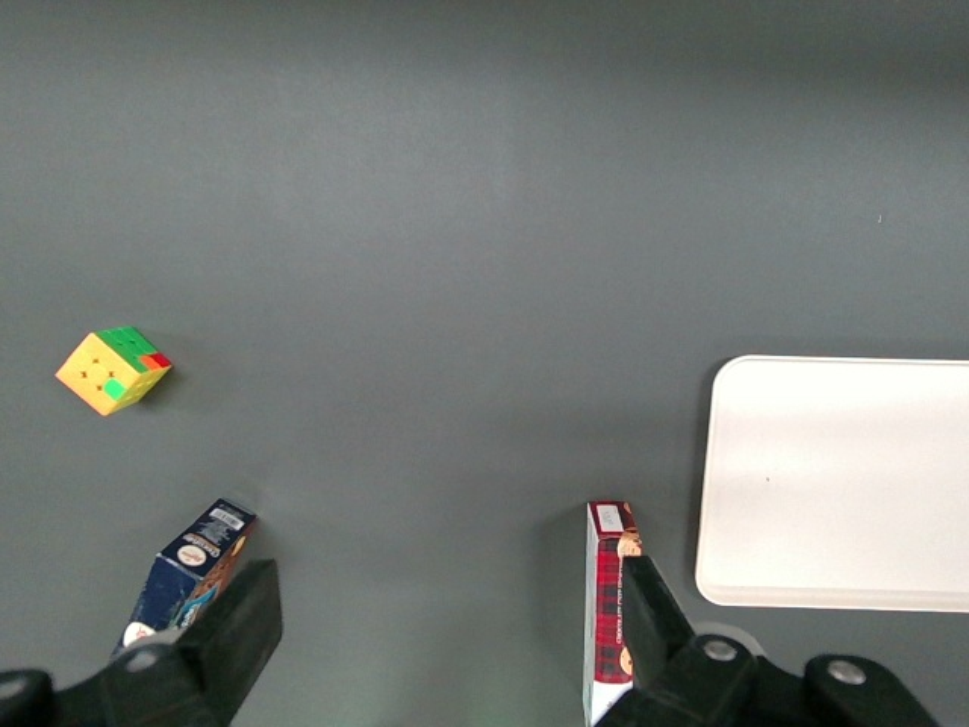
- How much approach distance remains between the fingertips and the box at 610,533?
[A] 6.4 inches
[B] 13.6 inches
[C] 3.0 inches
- [B] 13.6 inches
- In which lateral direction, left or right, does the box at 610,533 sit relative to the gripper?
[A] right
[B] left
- [A] right
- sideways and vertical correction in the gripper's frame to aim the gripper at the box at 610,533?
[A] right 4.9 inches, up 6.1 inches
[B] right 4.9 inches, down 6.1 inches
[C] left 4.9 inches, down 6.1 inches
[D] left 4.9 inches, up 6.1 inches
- [B] right 4.9 inches, down 6.1 inches
